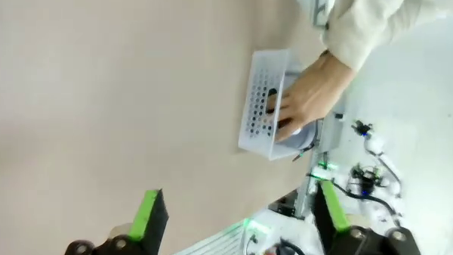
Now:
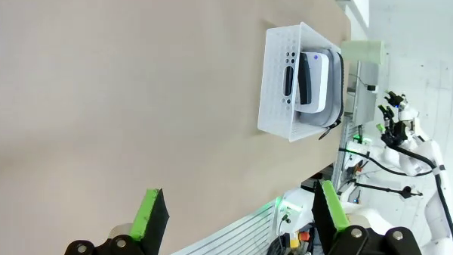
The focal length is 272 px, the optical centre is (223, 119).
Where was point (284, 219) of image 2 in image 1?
[251, 239]
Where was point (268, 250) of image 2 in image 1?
out of view
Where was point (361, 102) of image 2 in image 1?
[328, 129]
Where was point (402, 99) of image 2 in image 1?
[368, 128]
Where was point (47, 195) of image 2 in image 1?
[39, 195]
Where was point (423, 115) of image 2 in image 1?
[390, 145]
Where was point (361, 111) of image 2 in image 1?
[327, 138]
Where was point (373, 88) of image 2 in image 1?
[340, 116]
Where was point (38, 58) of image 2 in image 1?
[47, 51]
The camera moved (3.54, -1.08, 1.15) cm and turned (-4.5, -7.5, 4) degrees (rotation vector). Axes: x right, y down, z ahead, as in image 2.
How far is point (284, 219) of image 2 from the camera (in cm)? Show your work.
Match in image 1: (251, 239)
Lens distortion: too large to triangulate
Depth: about 102.4 cm
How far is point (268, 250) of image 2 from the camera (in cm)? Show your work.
Match in image 1: out of view, so can't triangulate
Depth: about 106.3 cm
